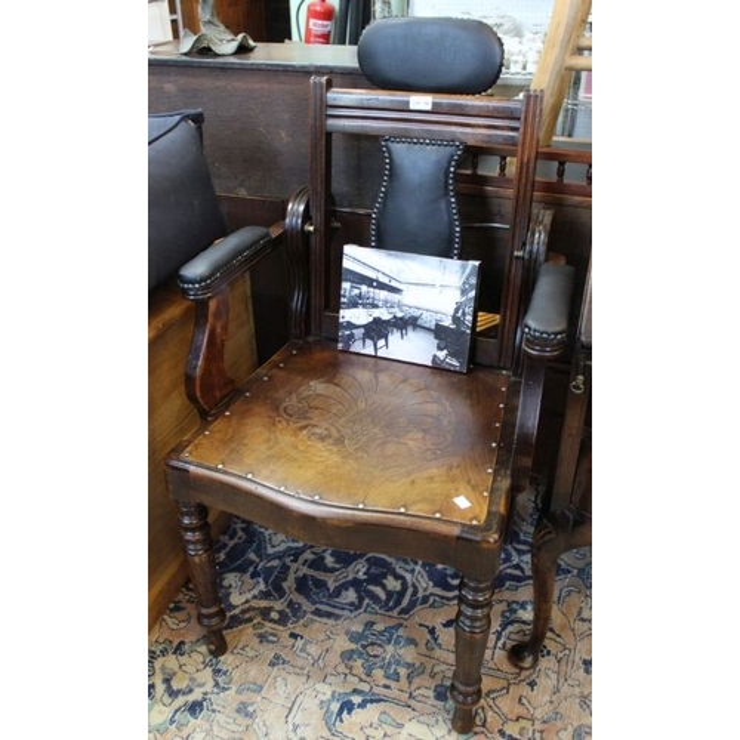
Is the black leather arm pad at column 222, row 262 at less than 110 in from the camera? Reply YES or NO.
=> YES.
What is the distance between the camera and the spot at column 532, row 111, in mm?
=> The spot at column 532, row 111 sits about 1886 mm away.
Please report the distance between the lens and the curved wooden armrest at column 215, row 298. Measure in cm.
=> 188.3 cm, roughly.
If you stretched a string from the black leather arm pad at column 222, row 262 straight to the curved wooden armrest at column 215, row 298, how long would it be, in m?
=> Straight line: 0.067 m.
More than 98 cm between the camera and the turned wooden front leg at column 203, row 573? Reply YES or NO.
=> YES.
